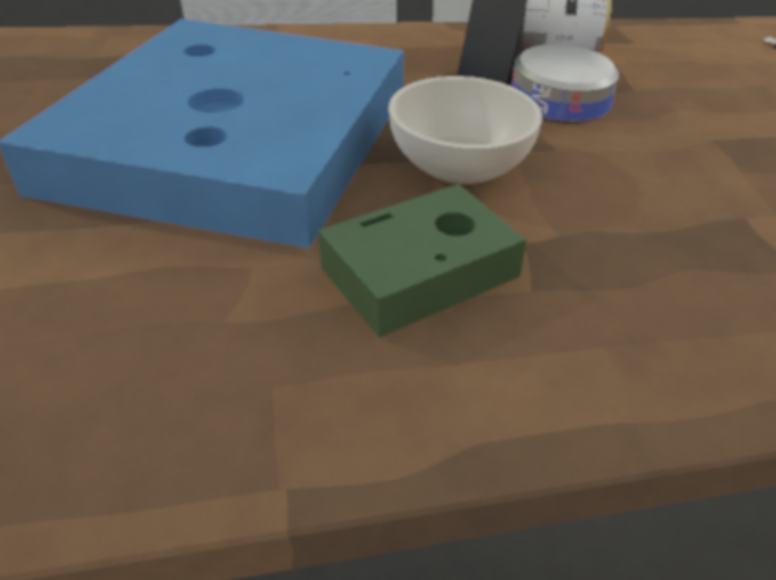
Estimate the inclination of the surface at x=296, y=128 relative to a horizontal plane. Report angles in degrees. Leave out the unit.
0

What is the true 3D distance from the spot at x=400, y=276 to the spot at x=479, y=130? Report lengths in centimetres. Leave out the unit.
19.7

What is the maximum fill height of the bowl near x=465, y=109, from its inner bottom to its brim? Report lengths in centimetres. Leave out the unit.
3.8

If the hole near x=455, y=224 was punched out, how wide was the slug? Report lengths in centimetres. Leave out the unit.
2.3

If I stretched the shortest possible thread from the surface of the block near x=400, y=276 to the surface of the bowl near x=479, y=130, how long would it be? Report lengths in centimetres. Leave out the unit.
1.7

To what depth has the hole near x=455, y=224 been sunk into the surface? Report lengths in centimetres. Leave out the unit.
1.2

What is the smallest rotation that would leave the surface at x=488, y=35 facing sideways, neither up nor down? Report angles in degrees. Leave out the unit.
18

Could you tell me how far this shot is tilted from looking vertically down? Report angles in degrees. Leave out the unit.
48

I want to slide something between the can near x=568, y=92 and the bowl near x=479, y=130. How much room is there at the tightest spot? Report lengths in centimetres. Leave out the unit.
4.8

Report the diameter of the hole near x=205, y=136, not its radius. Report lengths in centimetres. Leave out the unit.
2.6

